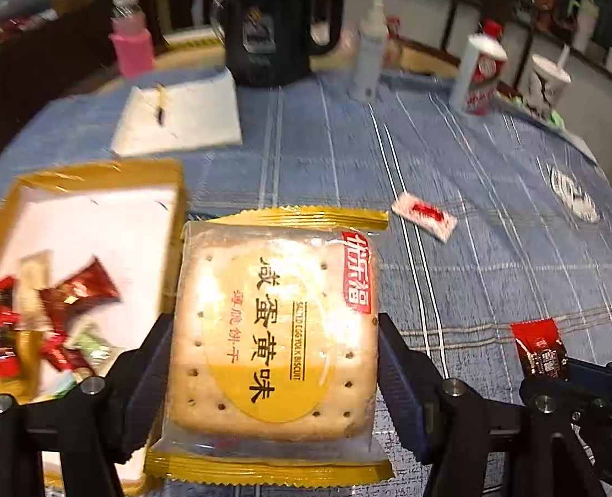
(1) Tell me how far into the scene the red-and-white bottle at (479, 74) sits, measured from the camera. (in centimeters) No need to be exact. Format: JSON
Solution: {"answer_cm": 46}
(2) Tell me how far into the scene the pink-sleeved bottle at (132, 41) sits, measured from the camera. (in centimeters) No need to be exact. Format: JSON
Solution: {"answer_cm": 52}
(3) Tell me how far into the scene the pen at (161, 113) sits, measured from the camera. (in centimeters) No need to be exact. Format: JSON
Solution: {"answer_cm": 44}
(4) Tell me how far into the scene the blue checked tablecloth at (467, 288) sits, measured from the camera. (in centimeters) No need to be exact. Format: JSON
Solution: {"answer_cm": 32}
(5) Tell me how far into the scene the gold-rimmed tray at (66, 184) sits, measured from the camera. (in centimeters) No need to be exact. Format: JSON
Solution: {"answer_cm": 32}
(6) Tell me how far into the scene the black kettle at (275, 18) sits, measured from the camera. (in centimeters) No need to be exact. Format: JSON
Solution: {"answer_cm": 43}
